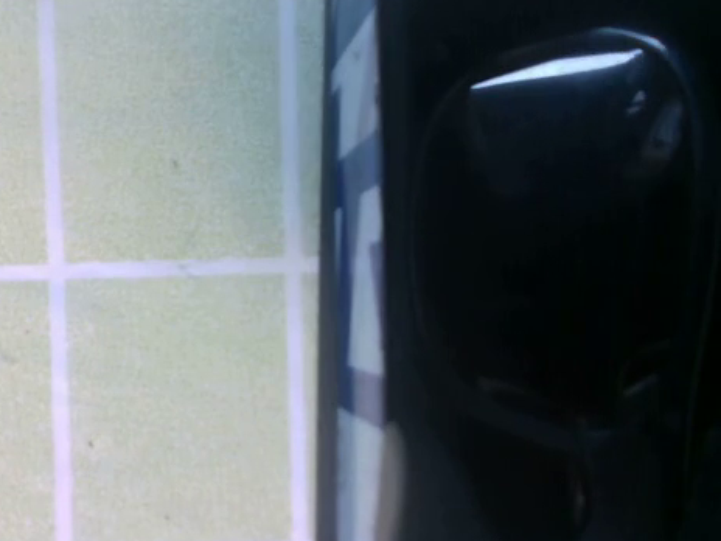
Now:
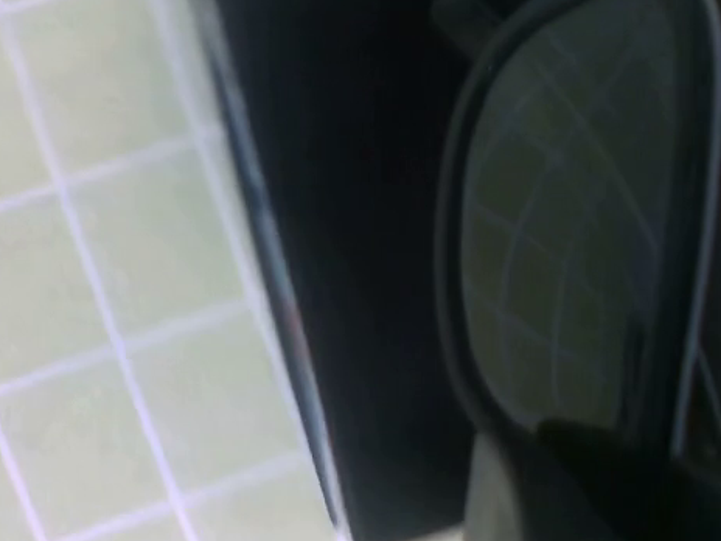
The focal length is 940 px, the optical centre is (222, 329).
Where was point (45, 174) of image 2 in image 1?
[43, 253]
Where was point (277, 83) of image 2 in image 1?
[455, 236]
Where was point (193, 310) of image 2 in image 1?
[201, 531]
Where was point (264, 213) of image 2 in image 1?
[365, 427]
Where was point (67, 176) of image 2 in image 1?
[76, 267]
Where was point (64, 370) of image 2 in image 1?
out of view
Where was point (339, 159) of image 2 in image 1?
[515, 385]
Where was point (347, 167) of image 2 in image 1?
[523, 401]
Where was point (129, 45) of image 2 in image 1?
[237, 104]
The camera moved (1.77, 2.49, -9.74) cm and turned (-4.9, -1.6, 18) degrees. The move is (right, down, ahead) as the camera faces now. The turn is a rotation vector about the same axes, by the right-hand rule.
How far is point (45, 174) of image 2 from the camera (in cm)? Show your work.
In image 1: (43, 253)
Lens distortion: small
Corrected for the turn = (43, 253) rotated by (4.9, 1.6, -18) degrees = (41, 229)
Shift in y = 229 - 174 = 55 px
Pixels from centre = 229 - 329 = -100 px
Depth = (focal length * move down - pixels from centre * move ahead) / shift = (940 * 2.49 - (-100) * (-9.74)) / 55 = (2340.6 - 974) / 55 = 1366.6 / 55 = 24.8 cm
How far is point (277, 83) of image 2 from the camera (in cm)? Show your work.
In image 1: (455, 236)
Lens distortion: small
Corrected for the turn = (455, 236) rotated by (4.9, 1.6, -18) degrees = (433, 81)
Shift in x = 433 - 277 = 156 px
Pixels from centre = 433 - 222 = 211 px
Depth = (focal length * move right - pixels from centre * move ahead) / shift = (940 * 1.77 - 211 * (-9.74)) / 156 = (1663.8 - (-2055.14)) / 156 = 3718.94 / 156 = 23.8 cm
